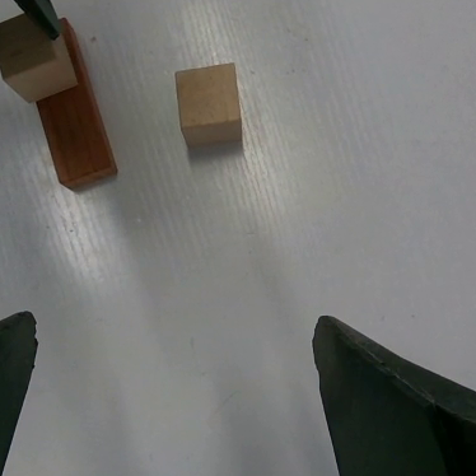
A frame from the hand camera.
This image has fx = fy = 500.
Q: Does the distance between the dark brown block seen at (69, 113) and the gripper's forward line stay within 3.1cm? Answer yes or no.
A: No.
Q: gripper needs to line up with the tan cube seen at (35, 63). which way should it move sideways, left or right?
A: Left.
